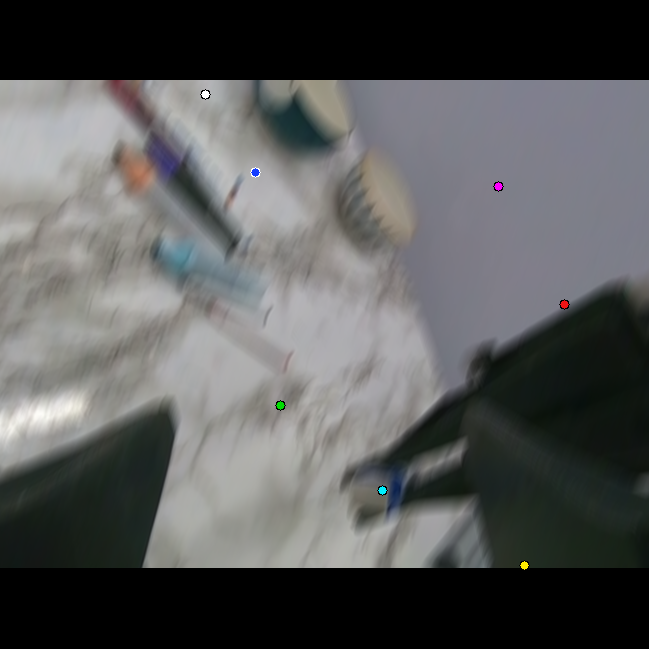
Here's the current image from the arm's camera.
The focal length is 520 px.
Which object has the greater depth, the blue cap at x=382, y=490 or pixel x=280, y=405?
Pixel x=280, y=405

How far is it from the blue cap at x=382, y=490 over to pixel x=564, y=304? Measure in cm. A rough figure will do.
55 cm

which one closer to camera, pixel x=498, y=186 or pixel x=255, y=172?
Pixel x=255, y=172

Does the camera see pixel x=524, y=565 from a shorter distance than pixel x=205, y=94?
Yes

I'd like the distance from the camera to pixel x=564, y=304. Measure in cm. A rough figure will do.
66 cm

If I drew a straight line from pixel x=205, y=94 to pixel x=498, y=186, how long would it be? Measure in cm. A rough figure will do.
41 cm

